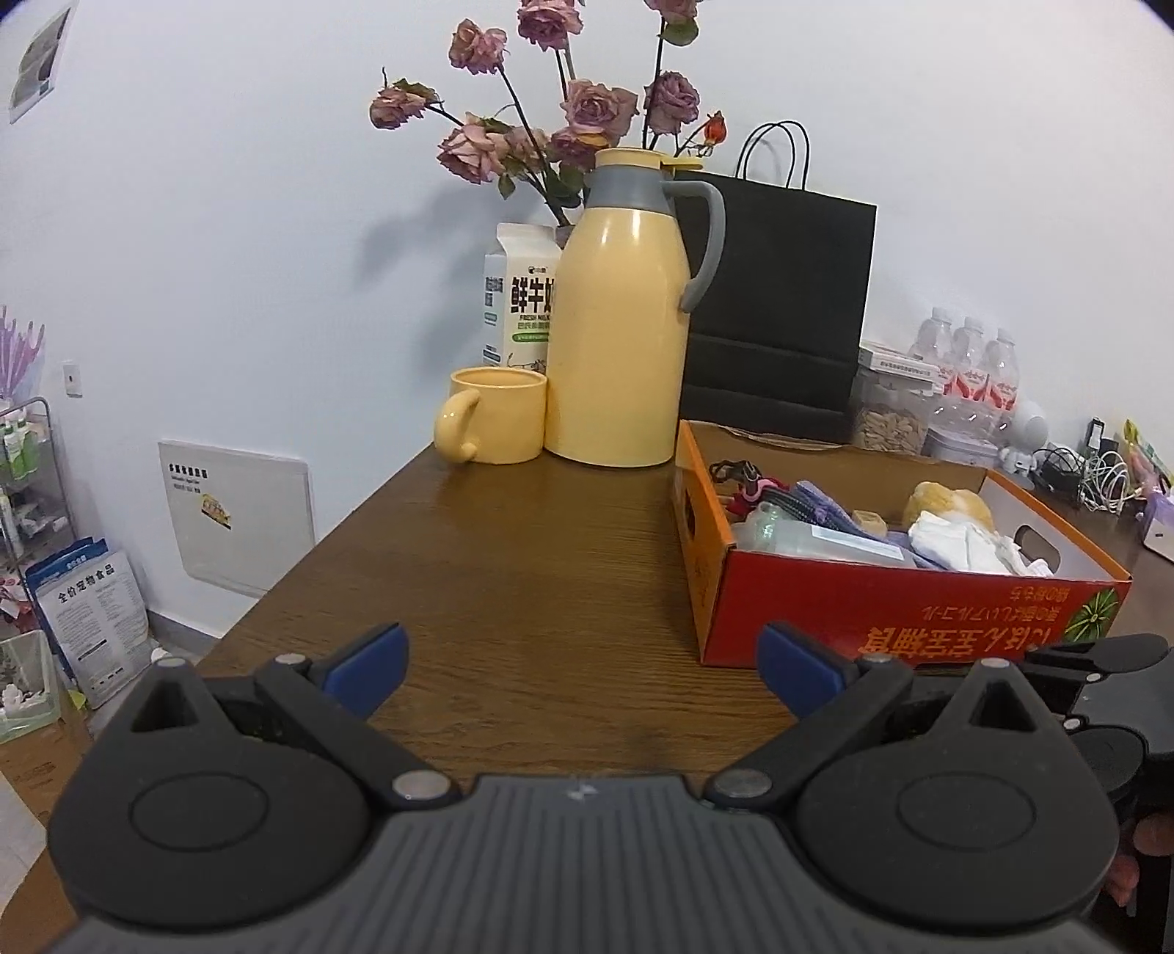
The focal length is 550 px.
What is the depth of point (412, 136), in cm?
65.9
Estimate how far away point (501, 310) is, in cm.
56.9
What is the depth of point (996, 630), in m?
0.249
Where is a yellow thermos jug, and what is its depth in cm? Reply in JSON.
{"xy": [625, 293], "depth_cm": 47.1}
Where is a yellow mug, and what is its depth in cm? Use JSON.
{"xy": [491, 419], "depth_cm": 49.7}
